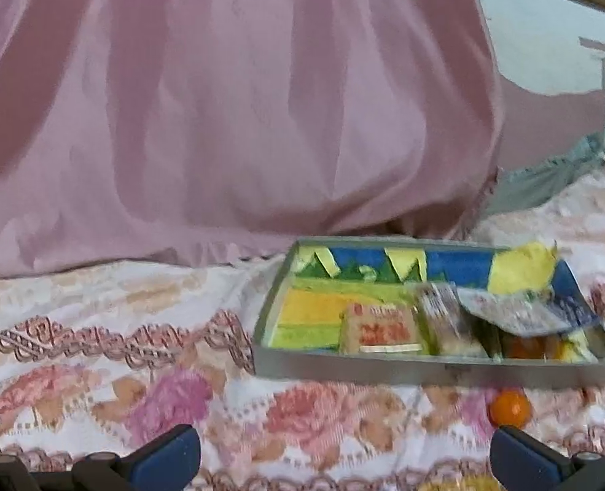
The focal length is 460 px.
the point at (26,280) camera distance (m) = 0.545
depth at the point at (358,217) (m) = 0.765
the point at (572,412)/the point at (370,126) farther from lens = point at (370,126)
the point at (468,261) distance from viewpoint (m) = 0.578
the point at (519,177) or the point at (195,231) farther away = point at (519,177)
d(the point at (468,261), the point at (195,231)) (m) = 0.410
